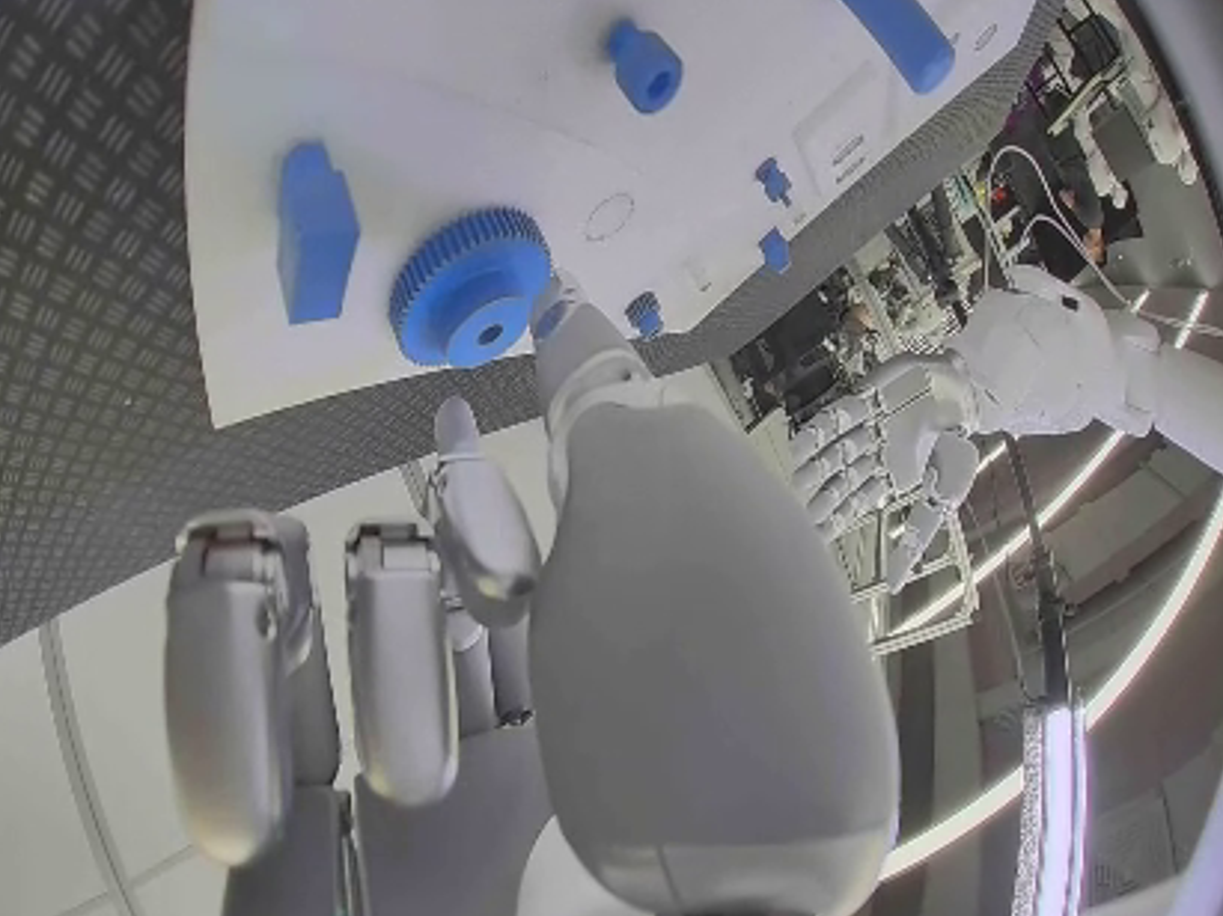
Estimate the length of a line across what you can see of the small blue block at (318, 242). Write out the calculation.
Actual span ≈ 3.2 cm
Endpoints: (318, 141), (318, 319)
Apparent span = 319 - 141 = 178 px
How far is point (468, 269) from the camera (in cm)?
11.5
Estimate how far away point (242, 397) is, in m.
0.11
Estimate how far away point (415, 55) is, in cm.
6.1
